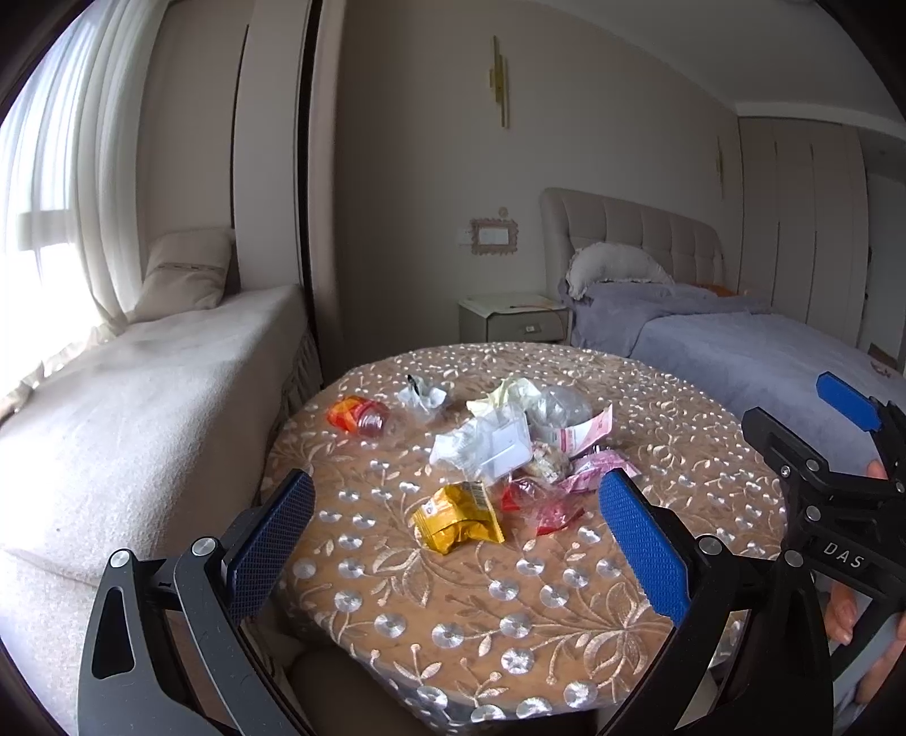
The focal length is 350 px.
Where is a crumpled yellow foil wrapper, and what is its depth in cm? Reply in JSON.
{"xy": [459, 518], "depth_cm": 29.0}
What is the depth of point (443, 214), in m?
1.633
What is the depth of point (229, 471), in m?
0.300
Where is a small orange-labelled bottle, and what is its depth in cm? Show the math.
Position in the image: (360, 415)
Edges: (352, 434), (362, 397)
Apparent size = sqrt((362 - 352)^2 + (434 - 397)^2) = 38 px
Physical size: about 5.2 cm
Distance from the camera = focal length * physical size / apparent size = 350 * 5.2 / 38 = 47.9 cm
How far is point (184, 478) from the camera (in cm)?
21.6
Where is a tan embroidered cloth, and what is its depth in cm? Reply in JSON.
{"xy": [567, 612], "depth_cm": 22.8}
